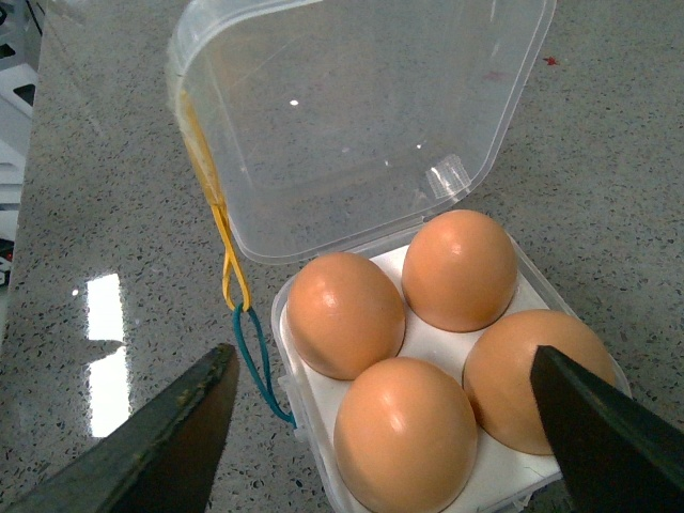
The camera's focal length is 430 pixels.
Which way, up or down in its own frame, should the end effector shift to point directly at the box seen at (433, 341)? Down.
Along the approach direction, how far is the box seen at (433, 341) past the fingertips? 4.2 cm.
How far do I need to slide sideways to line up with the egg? Right 0.8 cm.
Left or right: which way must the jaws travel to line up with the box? Right.
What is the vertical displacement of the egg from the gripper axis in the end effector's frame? Down 2.3 cm.
